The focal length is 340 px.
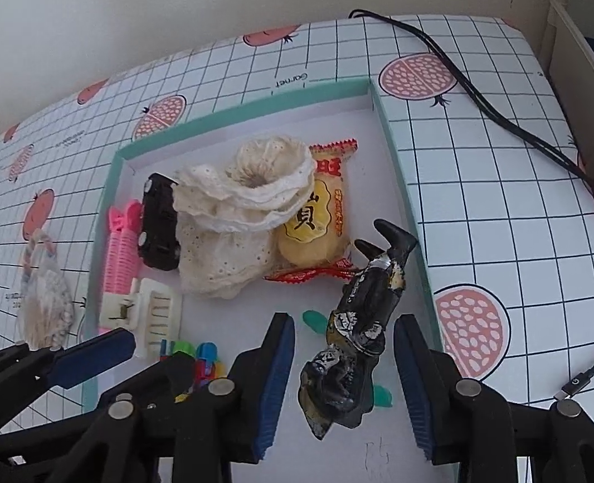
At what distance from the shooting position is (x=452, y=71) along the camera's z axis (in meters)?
0.230

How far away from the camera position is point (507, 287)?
0.539ft

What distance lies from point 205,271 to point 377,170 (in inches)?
4.88

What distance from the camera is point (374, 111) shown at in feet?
0.766

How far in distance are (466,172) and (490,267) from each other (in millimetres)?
66

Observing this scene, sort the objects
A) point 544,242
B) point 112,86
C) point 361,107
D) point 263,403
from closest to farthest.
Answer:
point 263,403, point 544,242, point 361,107, point 112,86

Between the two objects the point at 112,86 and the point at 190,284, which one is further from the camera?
the point at 112,86

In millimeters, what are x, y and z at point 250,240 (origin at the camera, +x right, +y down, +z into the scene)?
(-25, 0, 187)

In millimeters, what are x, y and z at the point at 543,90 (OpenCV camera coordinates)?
(192, -119, 200)

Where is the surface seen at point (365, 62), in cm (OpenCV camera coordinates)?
(5.7, -15.5, 26.4)

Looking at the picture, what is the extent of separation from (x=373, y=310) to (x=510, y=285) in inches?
3.75

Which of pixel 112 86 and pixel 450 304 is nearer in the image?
pixel 450 304

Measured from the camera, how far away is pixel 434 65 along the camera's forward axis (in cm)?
24.1

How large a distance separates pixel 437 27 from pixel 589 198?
8.34 inches

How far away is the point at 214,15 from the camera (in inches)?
13.79

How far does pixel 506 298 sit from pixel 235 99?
0.271 m

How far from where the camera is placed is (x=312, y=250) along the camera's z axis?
0.605 ft

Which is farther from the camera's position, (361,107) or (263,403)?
(361,107)

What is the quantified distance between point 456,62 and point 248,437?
29.3cm

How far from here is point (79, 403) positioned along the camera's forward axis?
0.213m

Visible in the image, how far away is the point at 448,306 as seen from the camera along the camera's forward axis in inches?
6.78

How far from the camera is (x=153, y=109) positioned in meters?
0.316

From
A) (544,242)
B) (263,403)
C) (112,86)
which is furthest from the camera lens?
(112,86)
